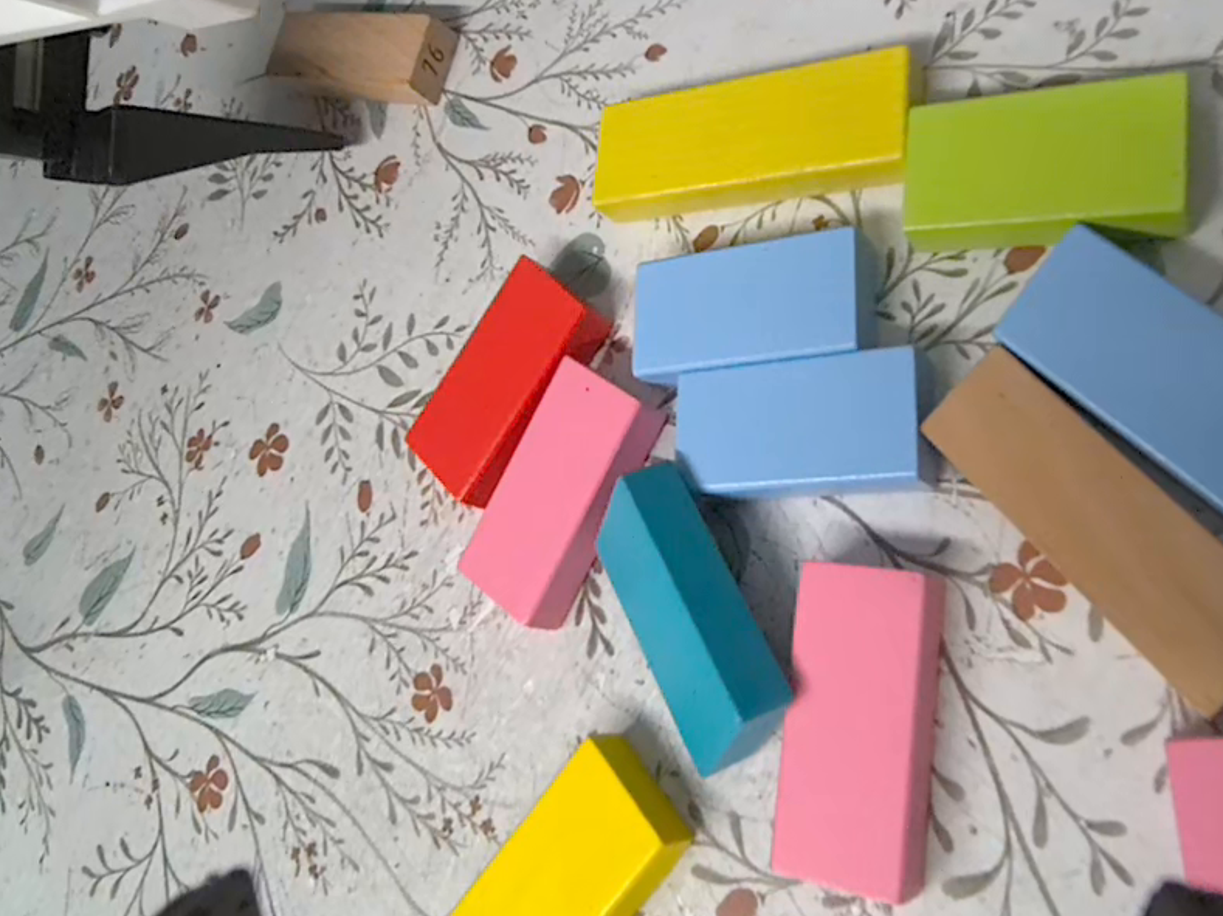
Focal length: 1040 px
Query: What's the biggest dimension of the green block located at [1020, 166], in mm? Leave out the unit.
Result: 60
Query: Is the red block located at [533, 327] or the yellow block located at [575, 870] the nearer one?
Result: yellow block
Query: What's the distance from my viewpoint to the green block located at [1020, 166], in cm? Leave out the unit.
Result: 23.2
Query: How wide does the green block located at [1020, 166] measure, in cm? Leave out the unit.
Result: 3.3
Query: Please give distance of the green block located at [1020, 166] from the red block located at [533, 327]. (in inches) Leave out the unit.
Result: 5.2
